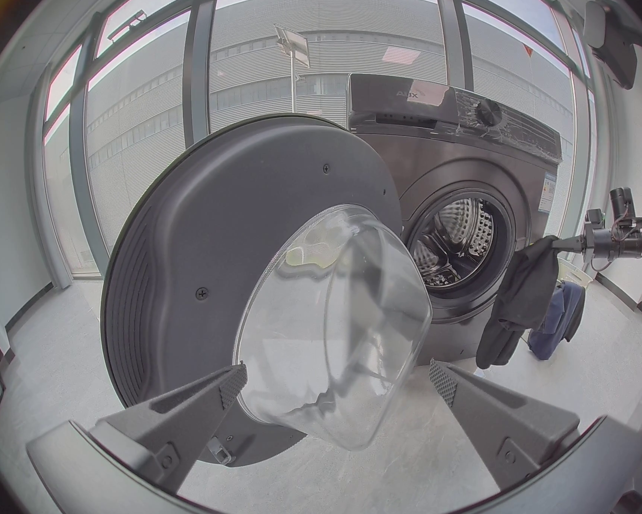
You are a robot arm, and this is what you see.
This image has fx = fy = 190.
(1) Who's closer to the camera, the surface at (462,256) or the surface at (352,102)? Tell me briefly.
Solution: the surface at (352,102)
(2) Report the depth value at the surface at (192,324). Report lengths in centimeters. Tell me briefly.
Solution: Roughly 9.7 cm.
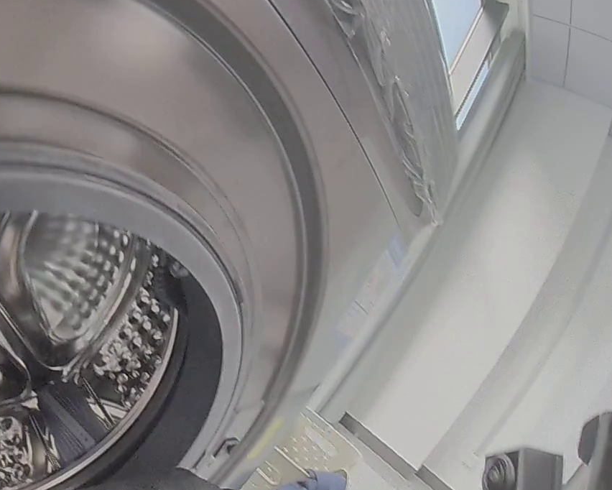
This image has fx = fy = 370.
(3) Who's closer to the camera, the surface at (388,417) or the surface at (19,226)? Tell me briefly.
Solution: the surface at (19,226)
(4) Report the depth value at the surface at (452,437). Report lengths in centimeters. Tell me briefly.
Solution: Roughly 233.8 cm.
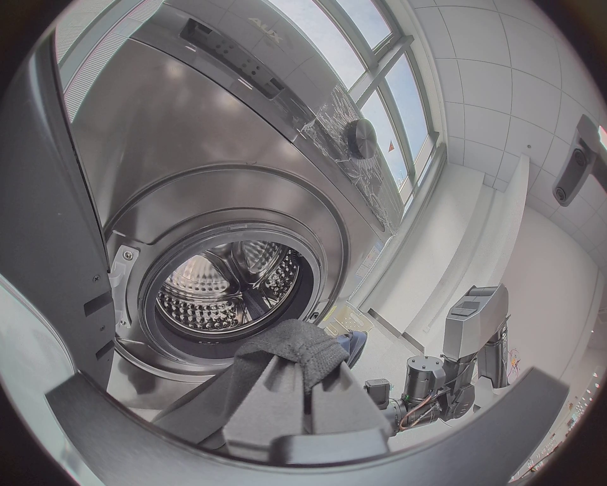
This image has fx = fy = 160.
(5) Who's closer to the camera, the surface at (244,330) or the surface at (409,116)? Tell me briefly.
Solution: the surface at (244,330)
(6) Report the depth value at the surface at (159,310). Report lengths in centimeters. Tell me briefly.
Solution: Roughly 22.2 cm.
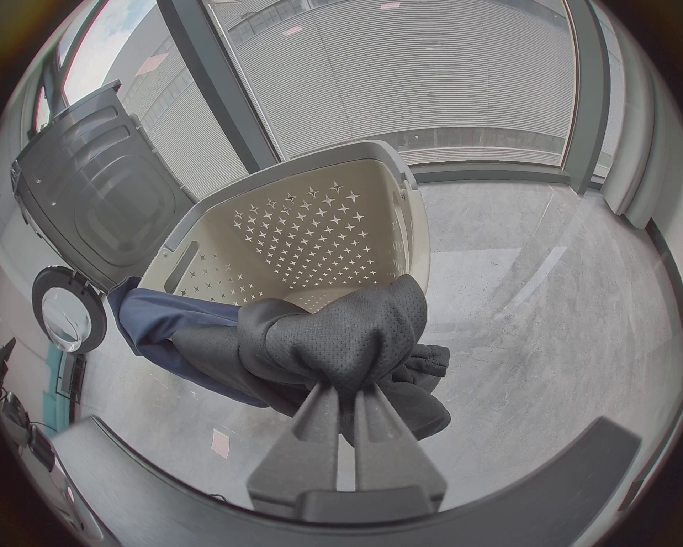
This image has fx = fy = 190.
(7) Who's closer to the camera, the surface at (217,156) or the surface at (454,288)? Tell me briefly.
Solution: the surface at (454,288)
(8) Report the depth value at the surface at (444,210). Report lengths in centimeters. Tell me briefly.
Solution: Roughly 59.0 cm.
